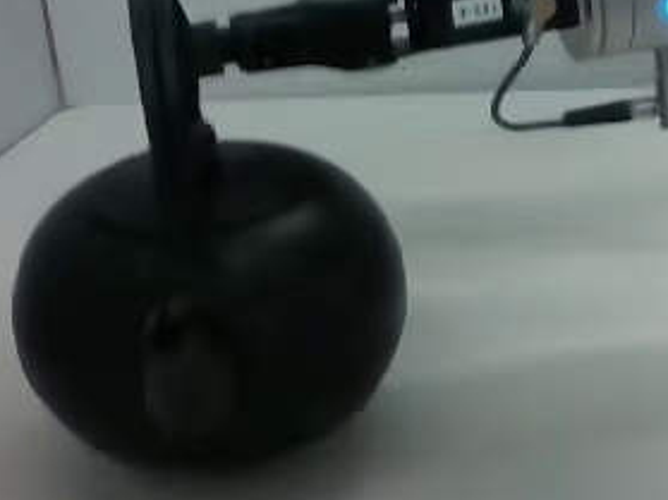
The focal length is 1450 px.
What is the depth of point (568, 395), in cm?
51.9
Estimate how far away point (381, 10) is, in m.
0.468
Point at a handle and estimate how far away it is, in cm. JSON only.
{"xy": [171, 99], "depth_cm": 45.8}
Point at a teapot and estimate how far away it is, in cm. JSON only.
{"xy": [211, 302], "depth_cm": 43.1}
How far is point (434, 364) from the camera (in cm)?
55.1
